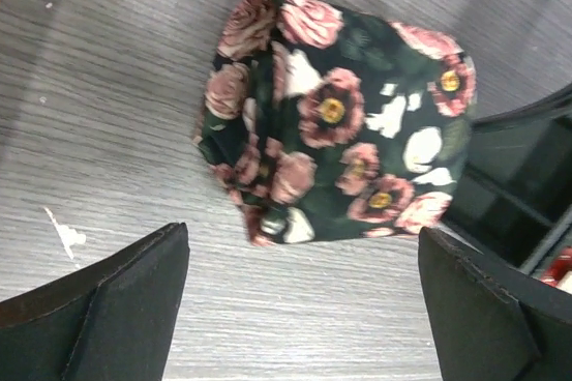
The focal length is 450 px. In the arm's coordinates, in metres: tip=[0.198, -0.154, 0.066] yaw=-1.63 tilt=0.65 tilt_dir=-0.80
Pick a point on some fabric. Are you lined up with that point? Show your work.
Fabric: at (332, 138)
Going straight down, the gripper lands at: (301, 236)
Gap right in the picture ≈ 0.008 m
Gap up in the picture ≈ 0.035 m
Picture right, in the arm's axes = (cos(yaw), sin(yaw)) = (cos(-1.63), sin(-1.63)) = (-0.059, -0.998)
Picture up, in the arm's axes = (-sin(yaw), cos(yaw)) = (0.998, -0.059)
Move = gap right · picture right + gap up · picture up = 0.008 · (-0.059, -0.998) + 0.035 · (0.998, -0.059) = (0.034, -0.010) m
Target = tip + move = (0.198, -0.154) + (0.034, -0.010) = (0.232, -0.164) m
Distance to move = √(0.034² + (-0.010)²) = 0.035 m
Lined up (within 0.02 m)? 0.035 ≥ 0.02, so no
